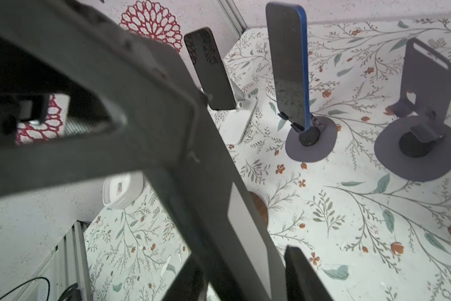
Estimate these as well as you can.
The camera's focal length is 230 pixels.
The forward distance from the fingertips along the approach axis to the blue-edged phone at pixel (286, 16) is 20.2 centimeters.
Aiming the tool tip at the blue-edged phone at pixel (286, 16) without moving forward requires 4.0 centimeters right and 8.2 centimeters up.
